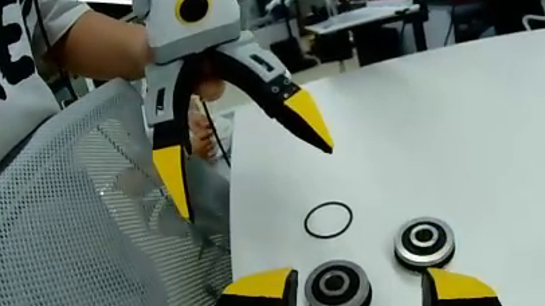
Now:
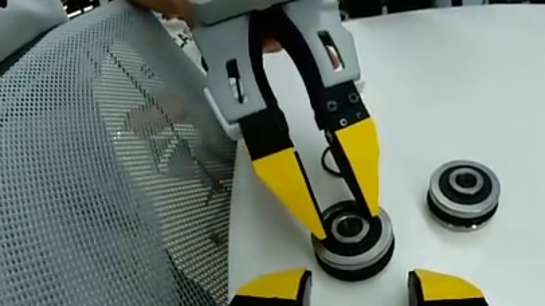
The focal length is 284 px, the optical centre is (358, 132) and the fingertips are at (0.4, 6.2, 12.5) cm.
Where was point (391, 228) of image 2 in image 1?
[367, 280]
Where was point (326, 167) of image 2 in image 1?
[309, 230]
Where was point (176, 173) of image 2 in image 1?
[167, 232]
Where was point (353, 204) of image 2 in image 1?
[335, 263]
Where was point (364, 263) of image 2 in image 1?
out of view
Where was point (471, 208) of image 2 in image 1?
[431, 257]
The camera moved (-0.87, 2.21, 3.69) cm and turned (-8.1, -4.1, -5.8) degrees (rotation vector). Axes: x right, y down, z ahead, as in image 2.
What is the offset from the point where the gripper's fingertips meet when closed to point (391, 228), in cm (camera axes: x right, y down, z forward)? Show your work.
Match in image 1: (367, 280)
Lens distortion: too large to triangulate
Depth ≈ 13.8 cm
Right of the camera ≈ 1.7 cm
Down from the camera ≈ 4.9 cm
Offset = (right, down, depth) - fingertips = (1.7, 4.9, 13.8) - (0.4, 6.2, 12.5) = (1.3, -1.3, 1.3) cm
Between the fingers? maybe
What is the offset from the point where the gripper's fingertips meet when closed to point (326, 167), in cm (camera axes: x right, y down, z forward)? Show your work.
Match in image 1: (309, 230)
Lens distortion: too large to triangulate
Depth ≈ 20.3 cm
Right of the camera = (x - centre x) × depth / focal length = (326 - 358) × 20.3 / 284 = -2.3 cm
Down from the camera = (y - centre y) × depth / focal length = (167 - 132) × 20.3 / 284 = 2.5 cm
Offset = (right, down, depth) - fingertips = (-2.3, 2.5, 20.3) - (0.4, 6.2, 12.5) = (-2.7, -3.7, 7.8) cm
Between the fingers? no
